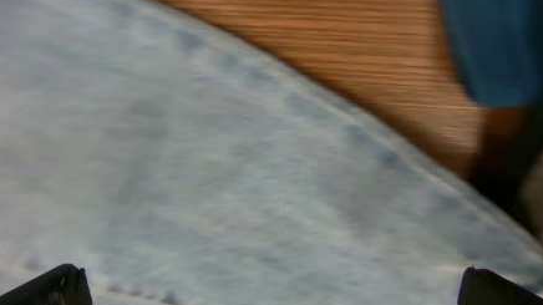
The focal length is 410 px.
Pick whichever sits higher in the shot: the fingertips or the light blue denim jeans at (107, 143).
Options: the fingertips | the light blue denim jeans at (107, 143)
the light blue denim jeans at (107, 143)
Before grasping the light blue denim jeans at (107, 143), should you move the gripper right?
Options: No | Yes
No
